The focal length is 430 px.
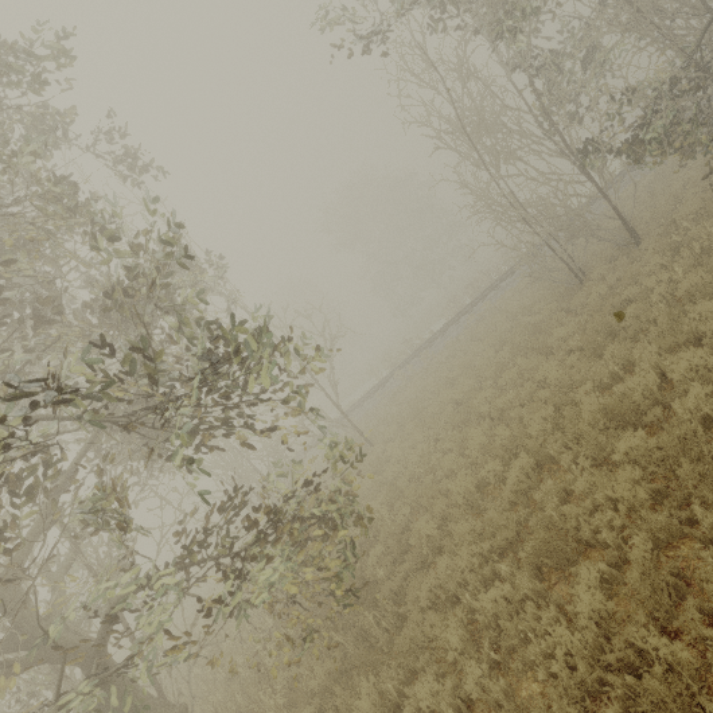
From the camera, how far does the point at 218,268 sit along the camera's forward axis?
12251 millimetres

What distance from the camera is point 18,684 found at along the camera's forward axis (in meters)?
8.34

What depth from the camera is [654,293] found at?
29.9 feet

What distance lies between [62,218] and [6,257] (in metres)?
0.99

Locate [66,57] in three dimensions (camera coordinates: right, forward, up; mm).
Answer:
(-4112, 6017, 4270)

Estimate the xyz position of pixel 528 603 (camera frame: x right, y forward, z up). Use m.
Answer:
(1.97, 5.03, -2.81)

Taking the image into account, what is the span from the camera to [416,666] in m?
6.36

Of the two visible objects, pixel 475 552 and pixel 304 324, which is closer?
pixel 475 552

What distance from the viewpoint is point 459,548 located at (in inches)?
290

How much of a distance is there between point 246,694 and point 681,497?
9002 mm

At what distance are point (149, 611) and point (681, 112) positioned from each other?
604 inches

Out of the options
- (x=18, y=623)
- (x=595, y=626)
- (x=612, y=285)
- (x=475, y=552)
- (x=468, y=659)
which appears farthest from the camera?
(x=612, y=285)

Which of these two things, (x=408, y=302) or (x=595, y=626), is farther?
(x=408, y=302)

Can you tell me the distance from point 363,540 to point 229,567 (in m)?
4.14

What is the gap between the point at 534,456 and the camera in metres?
8.13

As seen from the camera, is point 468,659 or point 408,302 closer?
point 468,659

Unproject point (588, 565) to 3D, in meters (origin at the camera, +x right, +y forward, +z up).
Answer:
(2.81, 5.25, -2.51)

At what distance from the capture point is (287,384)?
250 inches

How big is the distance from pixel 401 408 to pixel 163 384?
1475 centimetres

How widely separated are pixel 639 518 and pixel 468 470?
4.53 metres

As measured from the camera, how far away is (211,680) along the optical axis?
1082 centimetres

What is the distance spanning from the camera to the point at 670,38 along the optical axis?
9.43 meters

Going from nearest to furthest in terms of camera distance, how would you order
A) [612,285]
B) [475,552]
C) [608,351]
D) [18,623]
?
[475,552] → [18,623] → [608,351] → [612,285]
